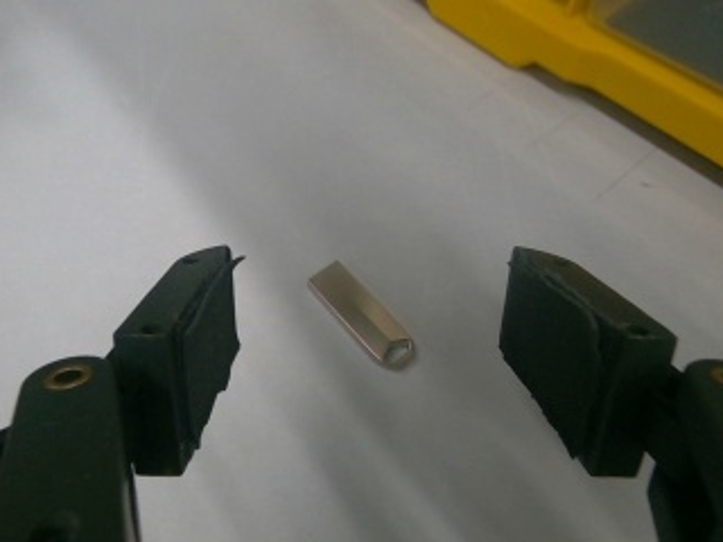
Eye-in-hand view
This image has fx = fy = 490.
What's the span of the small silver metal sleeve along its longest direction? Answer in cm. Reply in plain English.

I make the small silver metal sleeve about 4 cm.

